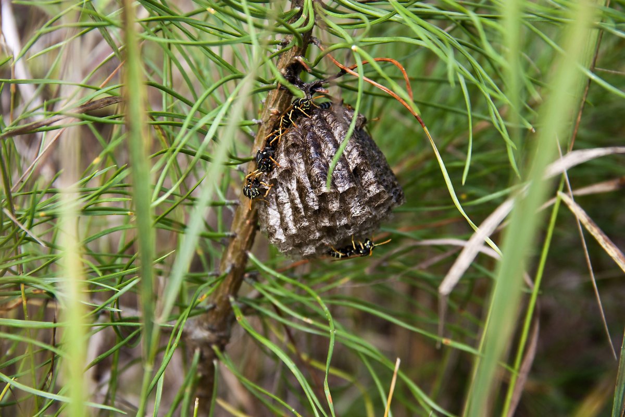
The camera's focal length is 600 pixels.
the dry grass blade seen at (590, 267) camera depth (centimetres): 18.9
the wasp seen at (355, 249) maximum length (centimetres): 1.9
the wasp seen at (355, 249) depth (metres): 0.182
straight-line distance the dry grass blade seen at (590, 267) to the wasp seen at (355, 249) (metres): 0.075
